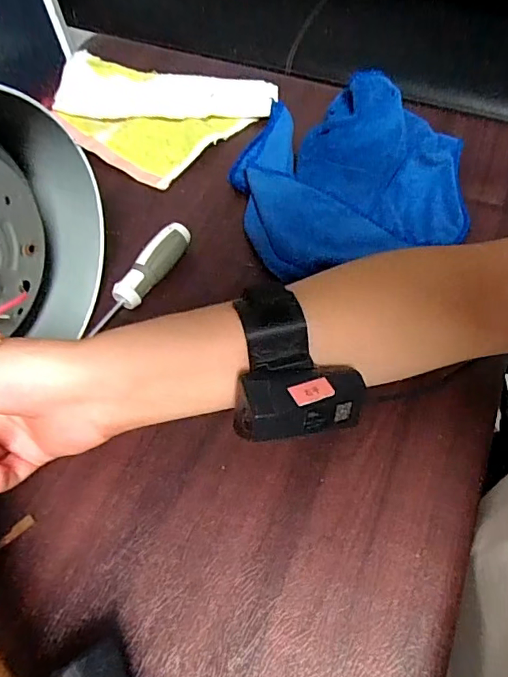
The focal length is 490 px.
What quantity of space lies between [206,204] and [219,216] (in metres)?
0.023

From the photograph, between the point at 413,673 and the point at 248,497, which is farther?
the point at 248,497

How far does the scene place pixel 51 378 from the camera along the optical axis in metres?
0.251

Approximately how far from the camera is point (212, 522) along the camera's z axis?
317 mm

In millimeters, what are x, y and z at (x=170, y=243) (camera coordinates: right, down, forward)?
(-69, -81, 436)

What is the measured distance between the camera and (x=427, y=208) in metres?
0.457

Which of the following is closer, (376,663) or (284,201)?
(376,663)

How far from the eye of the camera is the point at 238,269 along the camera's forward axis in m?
0.446

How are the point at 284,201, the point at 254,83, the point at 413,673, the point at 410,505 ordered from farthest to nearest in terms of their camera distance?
the point at 254,83
the point at 284,201
the point at 410,505
the point at 413,673

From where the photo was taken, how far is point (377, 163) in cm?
47.4

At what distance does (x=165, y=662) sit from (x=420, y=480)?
19.3 centimetres

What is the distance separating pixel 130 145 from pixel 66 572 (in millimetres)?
423

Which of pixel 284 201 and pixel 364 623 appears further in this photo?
pixel 284 201

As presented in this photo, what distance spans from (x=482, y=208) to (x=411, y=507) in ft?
1.049

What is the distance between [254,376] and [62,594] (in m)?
0.188

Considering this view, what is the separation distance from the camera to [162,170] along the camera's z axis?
1.734ft

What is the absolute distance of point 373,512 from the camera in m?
0.310

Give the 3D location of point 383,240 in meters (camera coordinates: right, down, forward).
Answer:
(0.118, -0.087, 0.435)

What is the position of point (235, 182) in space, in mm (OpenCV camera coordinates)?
(-15, -155, 502)

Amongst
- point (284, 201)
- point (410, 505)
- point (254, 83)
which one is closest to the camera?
point (410, 505)

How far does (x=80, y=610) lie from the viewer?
29.4cm

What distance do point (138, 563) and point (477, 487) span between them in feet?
0.752

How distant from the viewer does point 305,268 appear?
42.0 centimetres
